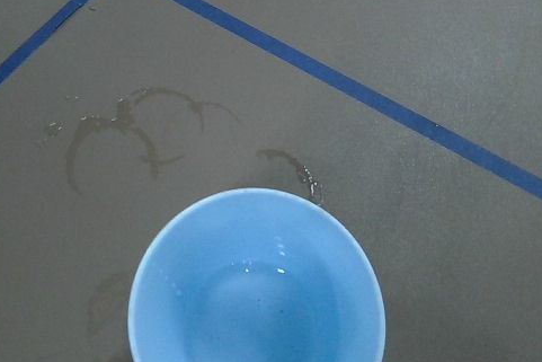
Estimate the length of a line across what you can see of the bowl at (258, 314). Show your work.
Actual size ≈ 7.9 cm
Opposite edges: (130, 298), (381, 298)
Size in pixels = 381 - 130 = 251 px
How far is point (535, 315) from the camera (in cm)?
22.8
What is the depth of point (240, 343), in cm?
22.4
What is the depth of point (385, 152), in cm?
26.7
